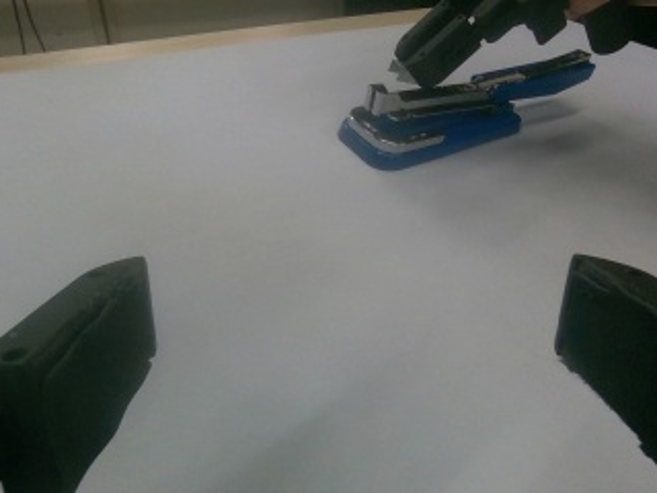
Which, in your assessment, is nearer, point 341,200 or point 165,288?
point 165,288

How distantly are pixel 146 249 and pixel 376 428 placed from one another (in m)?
0.13

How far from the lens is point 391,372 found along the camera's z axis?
0.566ft

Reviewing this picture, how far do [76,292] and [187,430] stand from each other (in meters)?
0.09

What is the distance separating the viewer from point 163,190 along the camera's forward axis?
239 millimetres

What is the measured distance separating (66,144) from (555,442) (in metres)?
0.29

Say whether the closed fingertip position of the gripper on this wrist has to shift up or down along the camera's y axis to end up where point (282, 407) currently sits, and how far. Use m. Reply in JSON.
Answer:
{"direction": "down", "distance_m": 0.049}

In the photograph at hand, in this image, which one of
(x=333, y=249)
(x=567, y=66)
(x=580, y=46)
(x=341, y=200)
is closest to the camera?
(x=333, y=249)

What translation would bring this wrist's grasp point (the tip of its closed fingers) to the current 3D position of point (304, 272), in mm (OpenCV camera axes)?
(-15, 4, 92)

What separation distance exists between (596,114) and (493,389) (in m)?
0.30

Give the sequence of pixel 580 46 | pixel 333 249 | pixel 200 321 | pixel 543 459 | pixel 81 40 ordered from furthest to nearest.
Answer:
pixel 81 40 > pixel 580 46 > pixel 333 249 > pixel 200 321 > pixel 543 459

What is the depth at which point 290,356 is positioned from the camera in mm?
173

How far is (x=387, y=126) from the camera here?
0.910ft

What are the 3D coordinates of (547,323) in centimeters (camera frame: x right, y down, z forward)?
(9.6, 3.4, 20.0)

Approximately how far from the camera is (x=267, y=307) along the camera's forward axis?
7.44 inches

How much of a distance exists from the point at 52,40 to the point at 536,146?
54.48 inches

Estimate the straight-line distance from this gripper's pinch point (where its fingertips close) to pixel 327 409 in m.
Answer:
0.07

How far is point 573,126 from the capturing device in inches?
13.81

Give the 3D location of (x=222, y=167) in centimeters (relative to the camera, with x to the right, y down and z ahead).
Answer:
(-6.3, -4.7, 26.1)

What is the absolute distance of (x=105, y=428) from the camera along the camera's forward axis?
74 mm

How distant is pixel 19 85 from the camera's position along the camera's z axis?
0.31 metres

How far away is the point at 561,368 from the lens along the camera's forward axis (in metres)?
0.18

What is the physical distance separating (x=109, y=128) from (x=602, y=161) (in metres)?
0.33

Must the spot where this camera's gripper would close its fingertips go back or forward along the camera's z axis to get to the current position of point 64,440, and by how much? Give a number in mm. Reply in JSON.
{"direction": "back", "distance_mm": 50}

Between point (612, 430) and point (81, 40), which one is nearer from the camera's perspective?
point (612, 430)

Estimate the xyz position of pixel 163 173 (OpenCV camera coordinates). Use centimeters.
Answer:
(-9.5, -4.2, 25.1)

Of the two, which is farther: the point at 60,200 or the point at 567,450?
the point at 60,200
